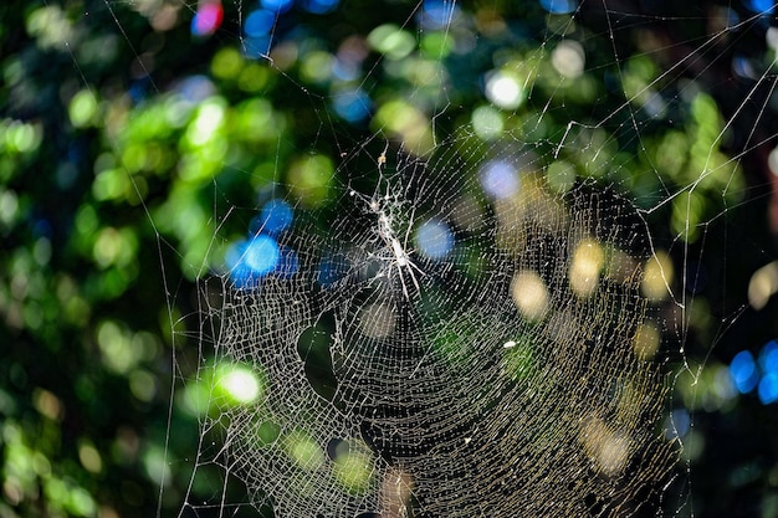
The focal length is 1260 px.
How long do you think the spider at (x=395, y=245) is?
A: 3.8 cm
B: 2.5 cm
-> A
